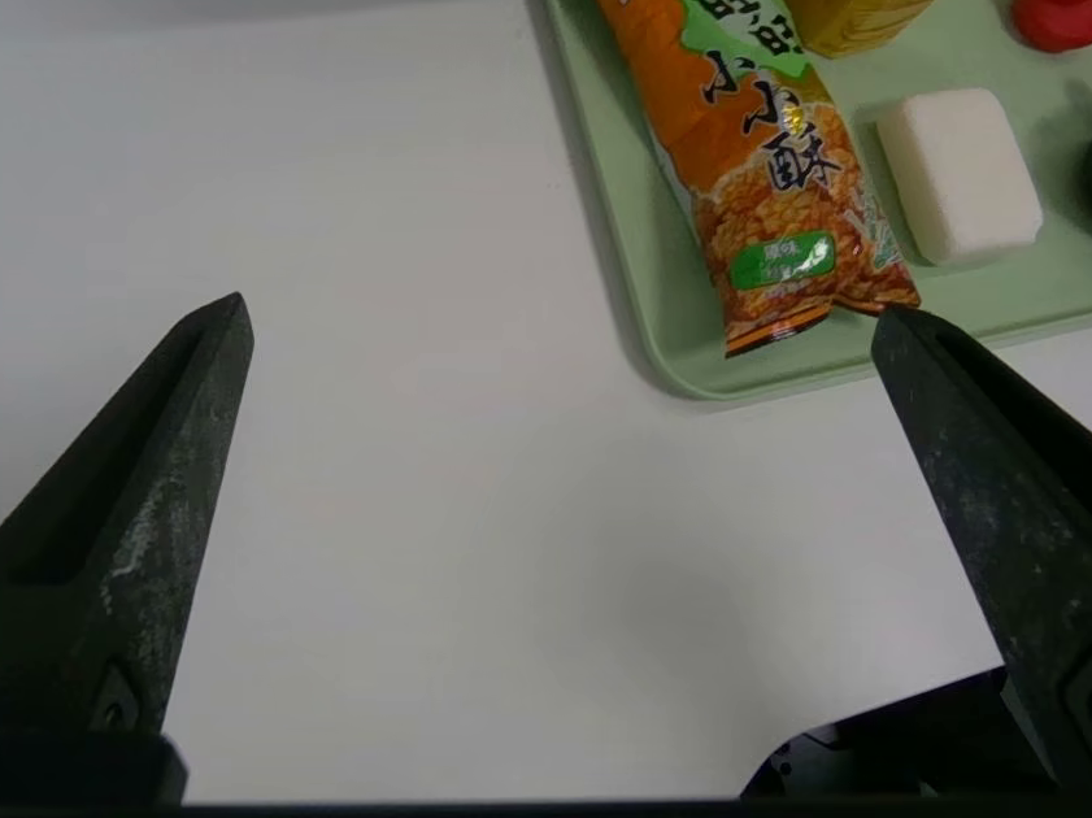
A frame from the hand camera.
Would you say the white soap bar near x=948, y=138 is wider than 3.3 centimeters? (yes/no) yes
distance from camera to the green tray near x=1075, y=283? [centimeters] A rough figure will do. 43 centimeters
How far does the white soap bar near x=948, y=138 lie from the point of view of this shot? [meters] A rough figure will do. 0.40 meters
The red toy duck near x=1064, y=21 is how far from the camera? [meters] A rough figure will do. 0.45 meters
